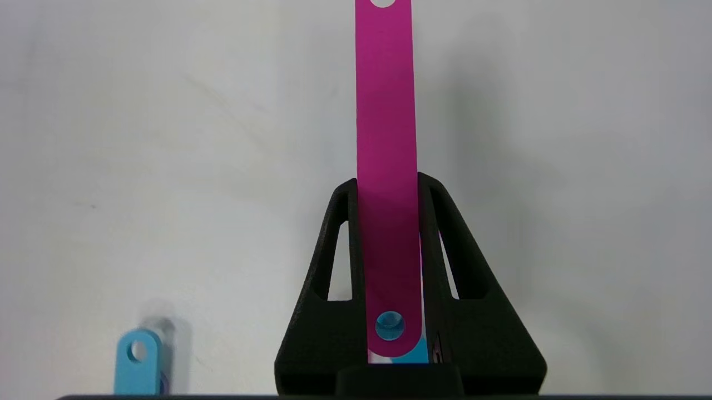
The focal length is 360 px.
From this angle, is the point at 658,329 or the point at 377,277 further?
the point at 658,329

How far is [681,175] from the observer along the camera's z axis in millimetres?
172

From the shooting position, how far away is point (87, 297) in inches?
7.30

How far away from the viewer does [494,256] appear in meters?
0.173

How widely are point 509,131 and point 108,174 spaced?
0.211 meters

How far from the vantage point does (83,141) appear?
0.645 ft

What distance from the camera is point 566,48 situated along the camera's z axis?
7.25 inches

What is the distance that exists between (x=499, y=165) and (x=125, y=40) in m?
0.215

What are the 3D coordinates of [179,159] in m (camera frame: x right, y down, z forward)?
(-0.095, -0.024, 0.191)

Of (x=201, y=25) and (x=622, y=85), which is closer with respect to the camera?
(x=622, y=85)

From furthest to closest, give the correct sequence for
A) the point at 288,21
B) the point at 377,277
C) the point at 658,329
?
the point at 288,21
the point at 658,329
the point at 377,277

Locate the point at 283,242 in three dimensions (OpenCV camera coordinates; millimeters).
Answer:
(-37, 19, 181)

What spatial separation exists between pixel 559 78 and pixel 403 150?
118 millimetres

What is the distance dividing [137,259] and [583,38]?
0.841 feet

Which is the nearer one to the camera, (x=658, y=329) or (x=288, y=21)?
(x=658, y=329)

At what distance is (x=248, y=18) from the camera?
198mm

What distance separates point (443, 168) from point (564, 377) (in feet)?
0.365

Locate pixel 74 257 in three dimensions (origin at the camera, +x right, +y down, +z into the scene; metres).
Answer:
(-0.150, 0.028, 0.189)

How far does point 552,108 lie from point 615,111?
0.100 feet

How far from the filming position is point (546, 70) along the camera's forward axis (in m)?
0.183

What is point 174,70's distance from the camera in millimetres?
198

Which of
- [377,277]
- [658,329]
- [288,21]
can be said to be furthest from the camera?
[288,21]

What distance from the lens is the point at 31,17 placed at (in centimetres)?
20.8
